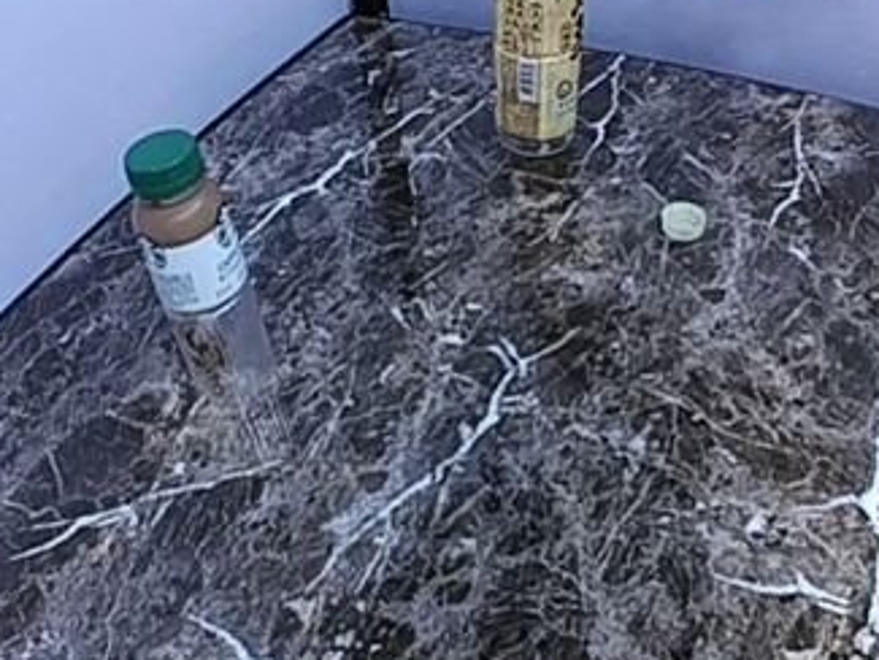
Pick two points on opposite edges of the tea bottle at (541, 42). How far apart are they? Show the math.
True size ≈ 6.5 cm
Edges: (493, 41), (582, 44)
Apparent size = √((582 - 493)² + (44 - 41)²) = 89 px
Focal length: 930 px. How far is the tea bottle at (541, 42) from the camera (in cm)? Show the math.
Depth = focal length · true size / apparent size = 930 · 6.5 / 89 = 67.9 cm
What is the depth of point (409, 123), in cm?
75.6
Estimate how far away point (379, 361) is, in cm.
56.4
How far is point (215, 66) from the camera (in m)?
0.798
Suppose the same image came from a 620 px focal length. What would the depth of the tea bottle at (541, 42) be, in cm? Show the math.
Depth = focal length · true size / apparent size = 620 · 6.5 / 89 = 45.3 cm
